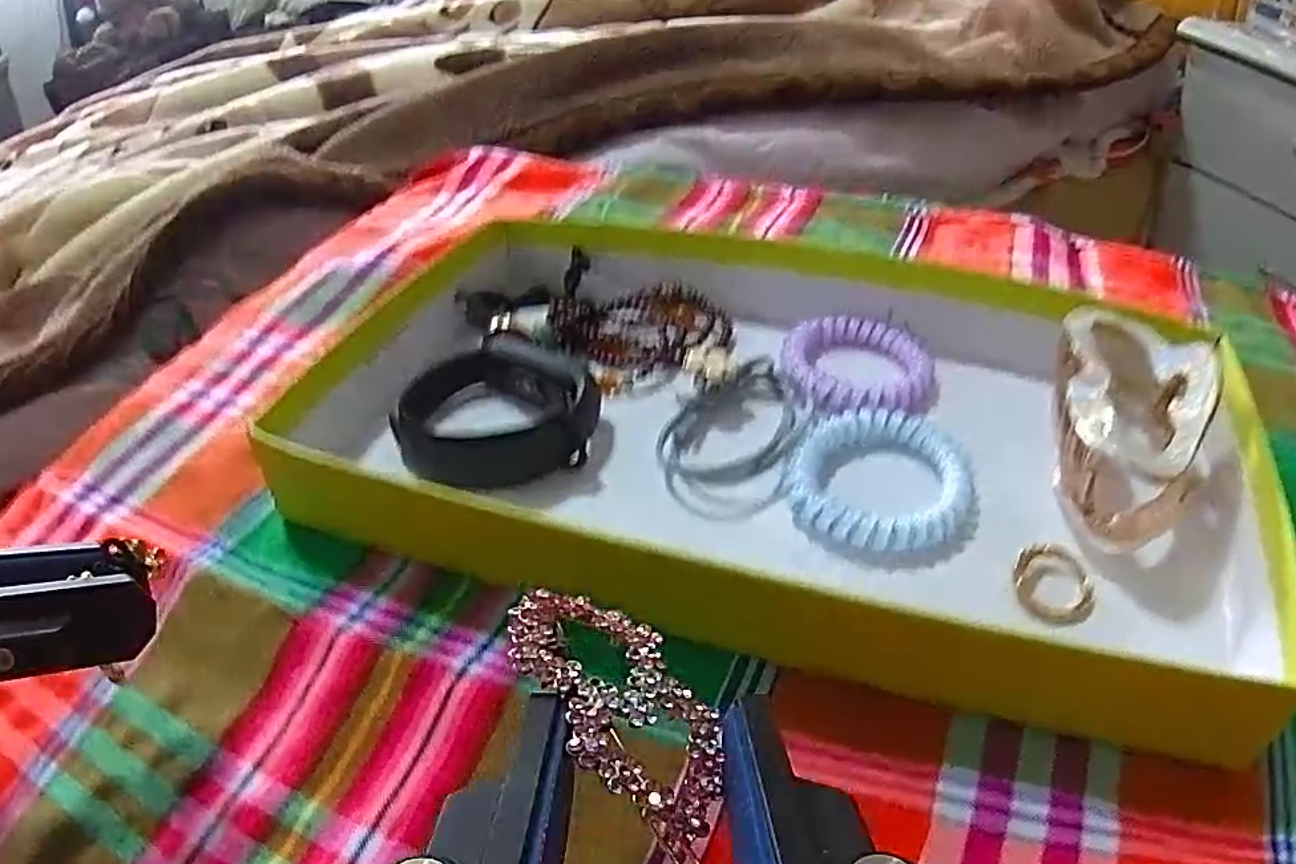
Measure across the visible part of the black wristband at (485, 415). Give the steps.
Real size: about 6.1 cm
Opposite edges: (398, 442), (594, 382)
Size in the image = sqrt((594 - 398)^2 + (442 - 382)^2) = 205 px
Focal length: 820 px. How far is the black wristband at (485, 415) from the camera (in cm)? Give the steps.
Depth = focal length * real size / size in the image = 820 * 6.1 / 205 = 24.4 cm
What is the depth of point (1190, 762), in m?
0.152
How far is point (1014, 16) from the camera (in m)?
0.671
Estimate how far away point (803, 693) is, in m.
0.180
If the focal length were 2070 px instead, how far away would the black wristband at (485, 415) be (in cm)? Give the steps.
Depth = focal length * real size / size in the image = 2070 * 6.1 / 205 = 61.6 cm
